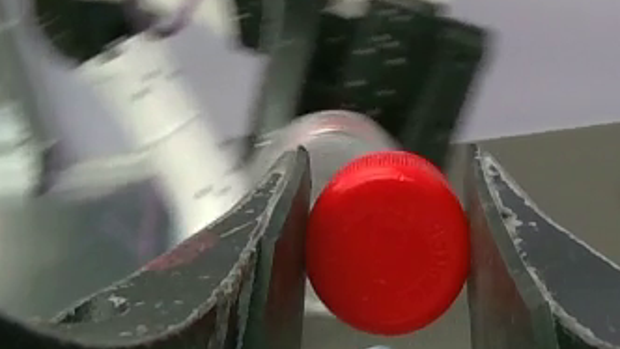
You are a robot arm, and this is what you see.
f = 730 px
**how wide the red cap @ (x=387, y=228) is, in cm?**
2.1

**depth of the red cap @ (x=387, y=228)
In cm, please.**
12.7

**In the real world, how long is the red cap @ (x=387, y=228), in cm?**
3.2

